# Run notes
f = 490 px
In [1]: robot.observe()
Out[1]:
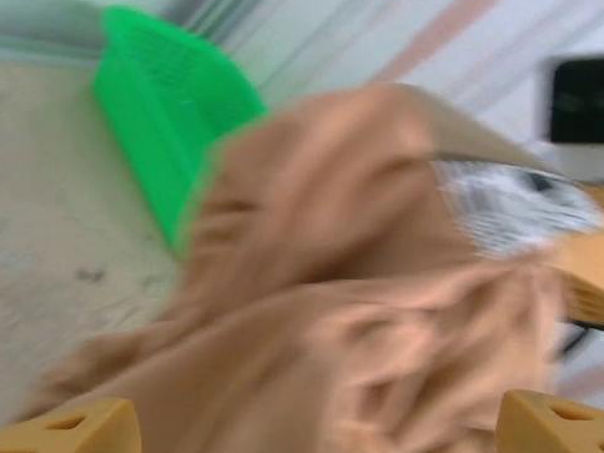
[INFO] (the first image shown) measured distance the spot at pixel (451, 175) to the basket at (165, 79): 67 centimetres.
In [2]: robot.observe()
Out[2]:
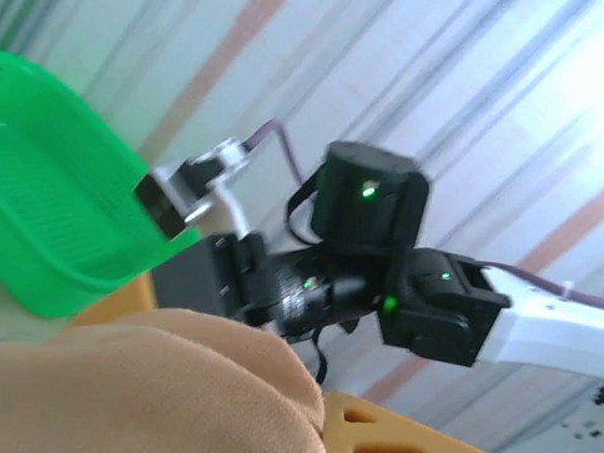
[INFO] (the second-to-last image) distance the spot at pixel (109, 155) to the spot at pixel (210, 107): 24 centimetres.
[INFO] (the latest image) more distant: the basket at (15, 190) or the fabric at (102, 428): The basket.
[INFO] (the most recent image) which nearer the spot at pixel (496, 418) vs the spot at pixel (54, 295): The spot at pixel (54, 295).
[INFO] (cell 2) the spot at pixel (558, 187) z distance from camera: 67 centimetres.
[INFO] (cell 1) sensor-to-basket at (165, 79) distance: 74 centimetres.
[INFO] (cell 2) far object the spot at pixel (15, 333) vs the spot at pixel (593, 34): The spot at pixel (593, 34).
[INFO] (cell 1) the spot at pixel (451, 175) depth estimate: 16 centimetres.
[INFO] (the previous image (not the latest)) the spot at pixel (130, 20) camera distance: 62 centimetres.
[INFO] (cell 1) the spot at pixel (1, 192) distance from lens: 45 centimetres.
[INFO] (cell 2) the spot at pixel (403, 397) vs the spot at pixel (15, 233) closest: The spot at pixel (15, 233).
